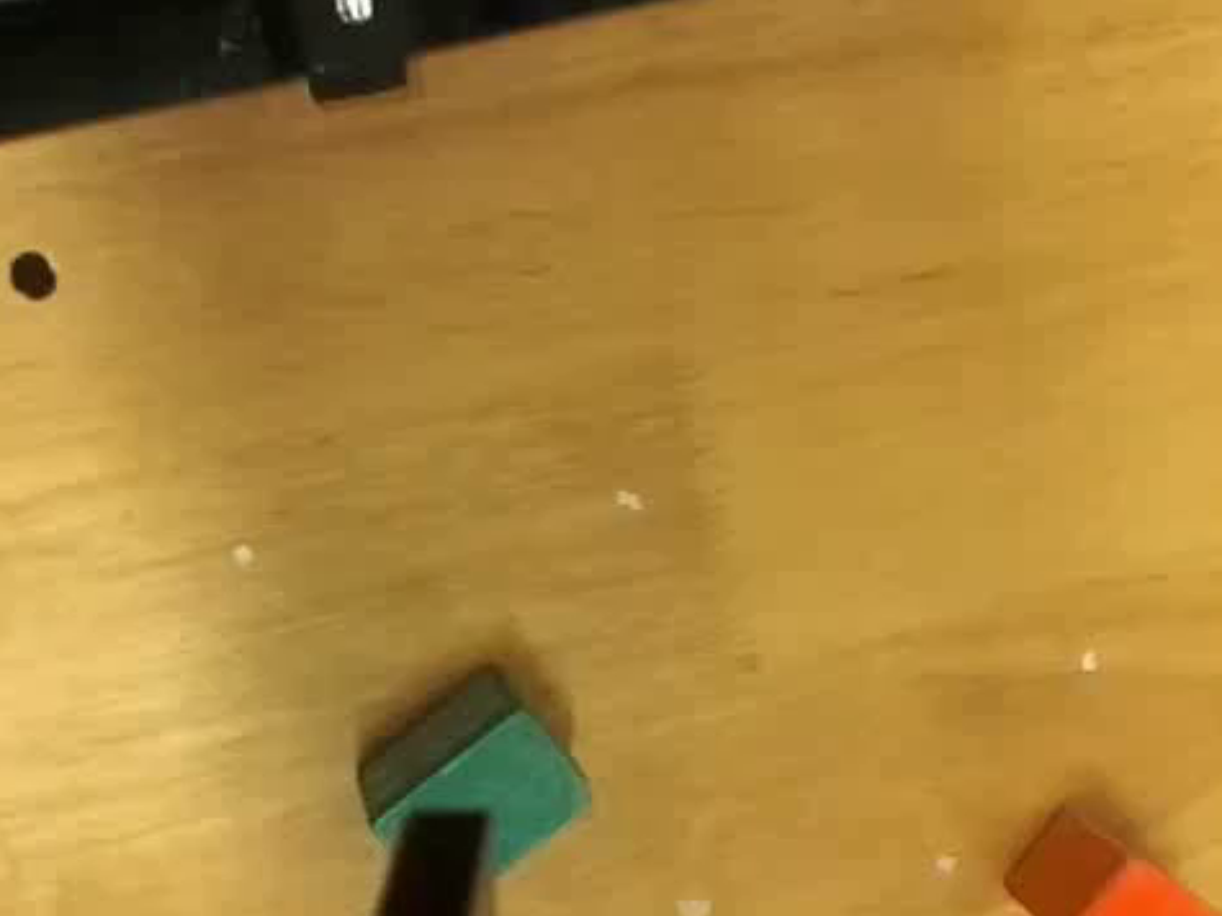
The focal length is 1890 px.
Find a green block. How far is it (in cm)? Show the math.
Position in the image: (474, 757)
Opposite edges: (415, 721), (521, 857)
Span in pixels = sqrt((521 - 415)^2 + (857 - 721)^2) = 172 px
True span: about 3.8 cm
Depth = focal length * true span / span in pixels = 1890 * 3.8 / 172 = 41.8 cm
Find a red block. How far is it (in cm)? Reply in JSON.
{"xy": [1102, 899], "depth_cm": 43.0}
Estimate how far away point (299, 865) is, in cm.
41.7
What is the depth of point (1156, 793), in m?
0.460
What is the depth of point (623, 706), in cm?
42.3
